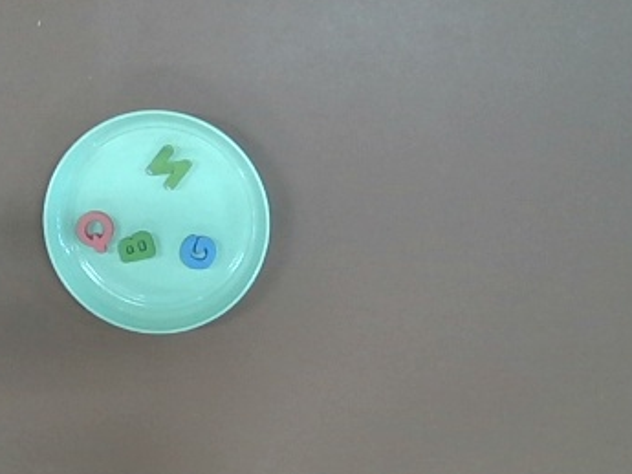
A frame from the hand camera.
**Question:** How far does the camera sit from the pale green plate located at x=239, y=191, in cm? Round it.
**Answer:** 63

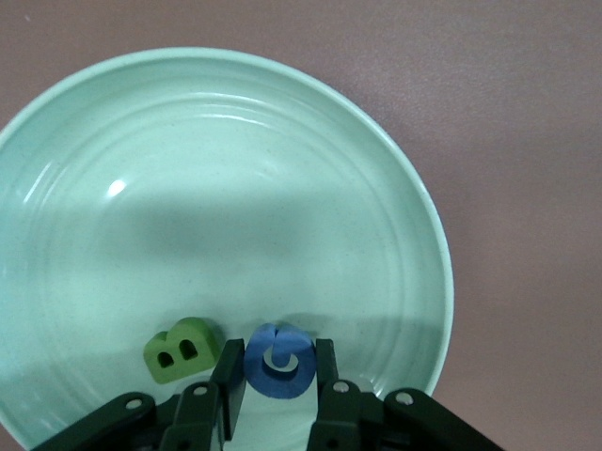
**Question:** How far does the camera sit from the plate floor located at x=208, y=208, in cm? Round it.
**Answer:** 16

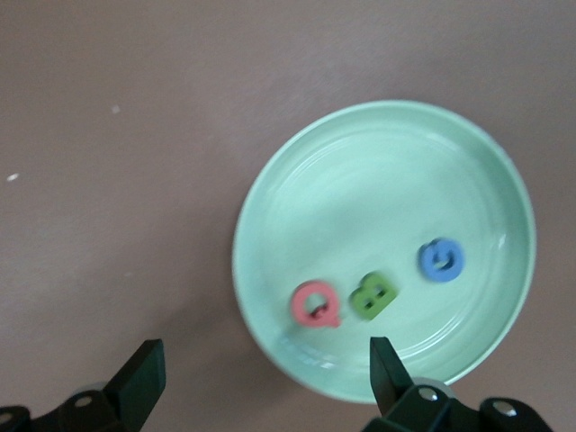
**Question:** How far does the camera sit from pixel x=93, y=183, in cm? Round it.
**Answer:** 23

